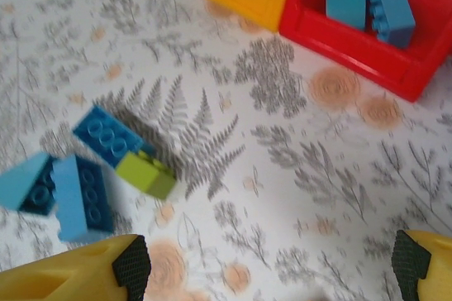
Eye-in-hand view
Q: Cropping in from just one edge, from which edge, bottom or top, would the green brick at (144, 172) survive longer than the light blue studded brick at (344, 1)?
A: Top
Q: Which side of the green brick at (144, 172) is the light blue studded brick at (344, 1) on, left or right?
A: Right
Q: A speaker who always confuses left and right asks for 'the left one' of the green brick at (144, 172) and the light blue studded brick at (344, 1) in this picture. Which do they actually want, the light blue studded brick at (344, 1) or the green brick at (144, 172)?
A: The light blue studded brick
